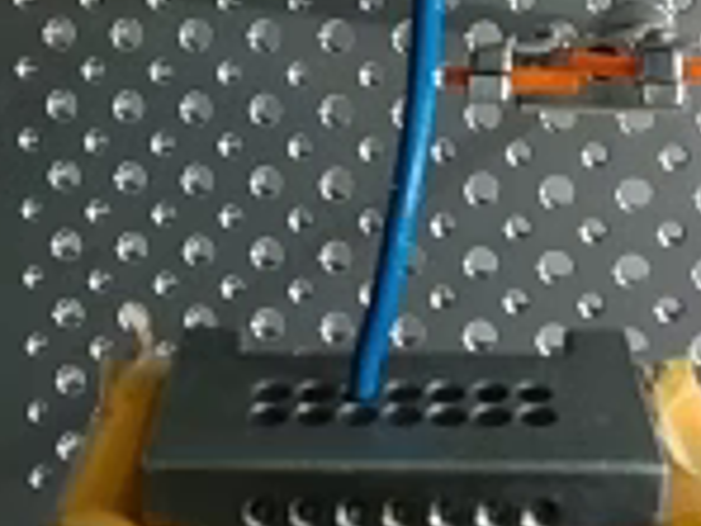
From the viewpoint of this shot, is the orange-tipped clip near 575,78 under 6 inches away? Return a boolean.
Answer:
False
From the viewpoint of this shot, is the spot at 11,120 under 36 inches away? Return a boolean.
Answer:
True
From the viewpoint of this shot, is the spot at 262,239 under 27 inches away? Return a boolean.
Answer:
True
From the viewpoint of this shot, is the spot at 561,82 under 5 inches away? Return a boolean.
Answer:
False
